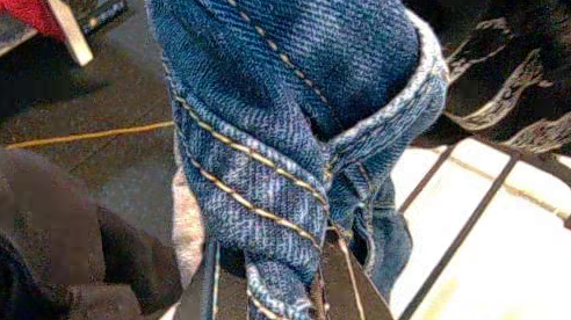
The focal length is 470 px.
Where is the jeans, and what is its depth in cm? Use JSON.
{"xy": [273, 148], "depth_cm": 7.7}
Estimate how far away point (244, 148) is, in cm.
7.7
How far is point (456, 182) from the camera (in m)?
1.045
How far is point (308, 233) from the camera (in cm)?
7.4
